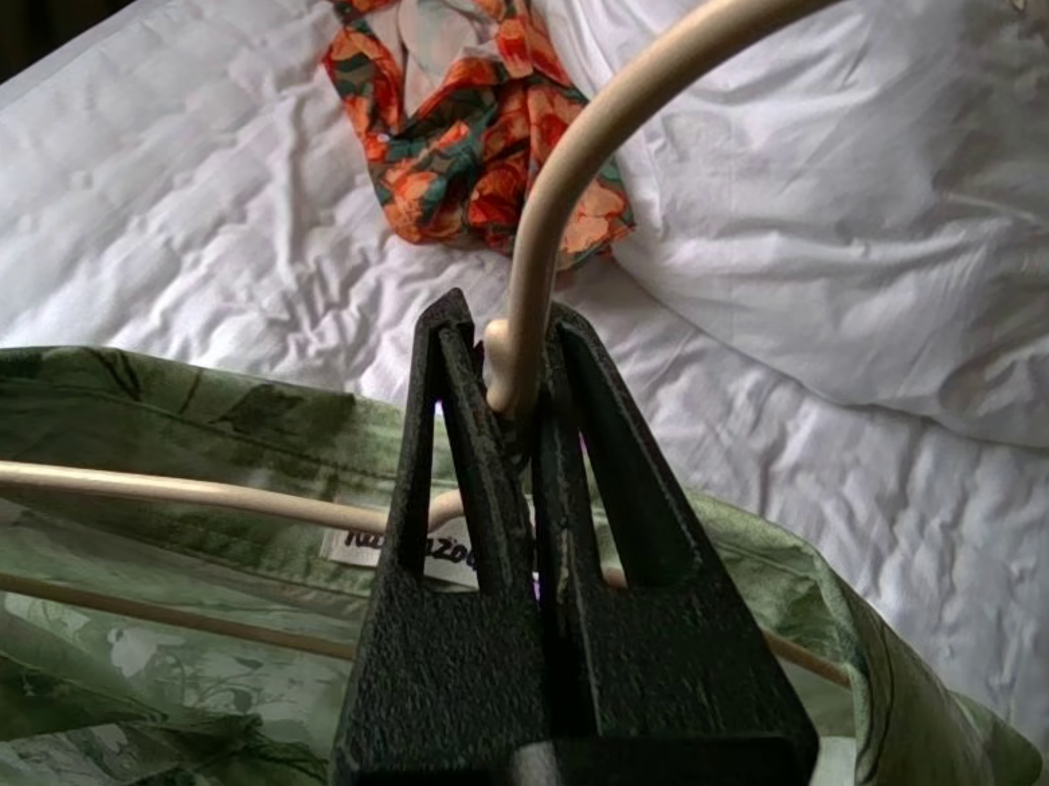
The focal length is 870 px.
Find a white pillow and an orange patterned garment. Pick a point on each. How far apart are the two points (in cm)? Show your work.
White pillow: at (918, 233), depth ≈ 77.4 cm
Orange patterned garment: at (441, 47), depth ≈ 89.9 cm
Gap in the image plane ≈ 47.8 cm
Depth gap = 89.9 - 77.4 = 12.5 cm
Straight-line distance = √(gap in the image plane² + depth gap²) = √(47.8² + 12.5²) = 49.4 cm
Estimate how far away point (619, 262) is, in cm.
89.6
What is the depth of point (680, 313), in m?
0.890
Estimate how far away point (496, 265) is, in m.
0.879
